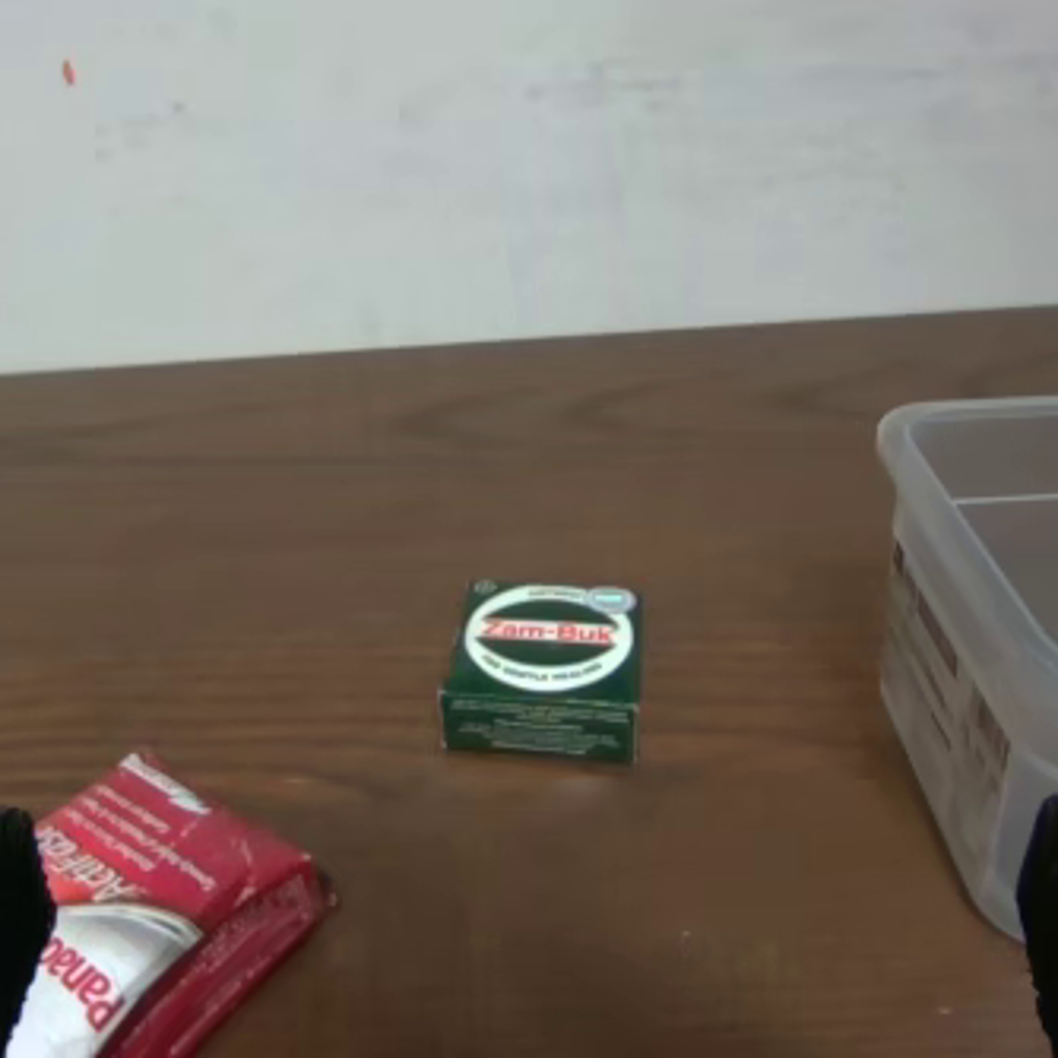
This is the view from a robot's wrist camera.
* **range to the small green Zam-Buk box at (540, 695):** 320 millimeters
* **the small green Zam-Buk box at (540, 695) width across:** 59 millimeters
